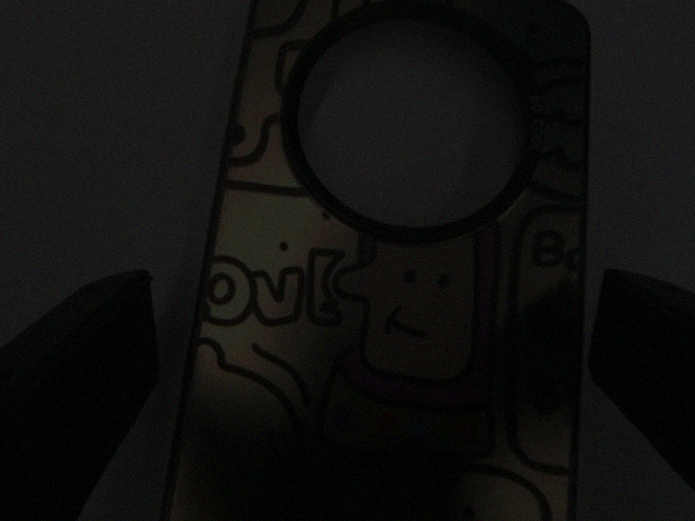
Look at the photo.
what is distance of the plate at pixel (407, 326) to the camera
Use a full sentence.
Measured from the camera, the plate at pixel (407, 326) is 96 millimeters away.
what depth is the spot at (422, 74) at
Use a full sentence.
Seen from the camera, the spot at (422, 74) lies at a depth of 117 millimeters.
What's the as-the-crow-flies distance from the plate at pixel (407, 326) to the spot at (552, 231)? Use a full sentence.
The segment joining the plate at pixel (407, 326) and the spot at (552, 231) has a length of 37 millimeters.
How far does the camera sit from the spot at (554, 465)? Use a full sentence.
The spot at (554, 465) sits 93 millimeters from the camera.
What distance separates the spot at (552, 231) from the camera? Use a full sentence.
The range from the camera to the spot at (552, 231) is 101 millimeters.
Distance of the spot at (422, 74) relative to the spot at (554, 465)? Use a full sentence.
Taking depth into account, the spot at (554, 465) and the spot at (422, 74) are 92 millimeters apart.
